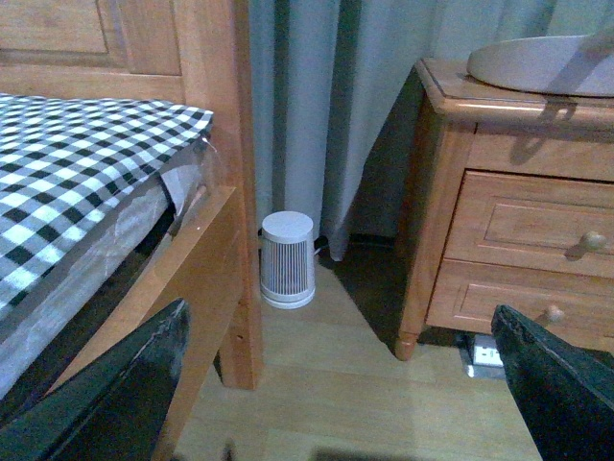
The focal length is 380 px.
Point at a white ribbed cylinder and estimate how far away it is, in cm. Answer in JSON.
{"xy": [289, 260], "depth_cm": 84.4}
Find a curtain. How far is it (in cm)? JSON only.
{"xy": [326, 96], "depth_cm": 80.0}
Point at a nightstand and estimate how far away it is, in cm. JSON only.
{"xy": [499, 221], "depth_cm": 53.7}
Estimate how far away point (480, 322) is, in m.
0.639
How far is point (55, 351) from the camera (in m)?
0.231
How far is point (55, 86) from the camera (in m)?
0.428
